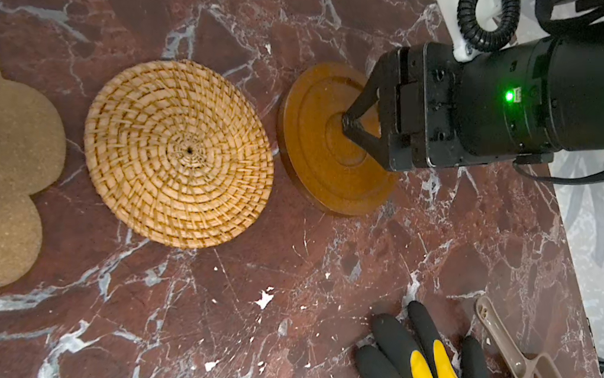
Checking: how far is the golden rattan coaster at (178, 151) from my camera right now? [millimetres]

Close to 256 millimetres.

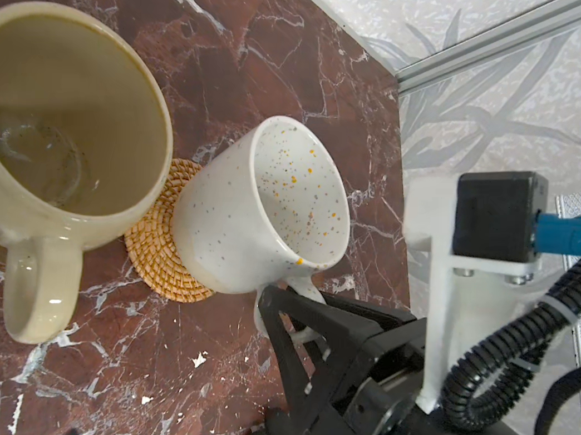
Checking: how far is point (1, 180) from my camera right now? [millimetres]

Close to 126 millimetres.

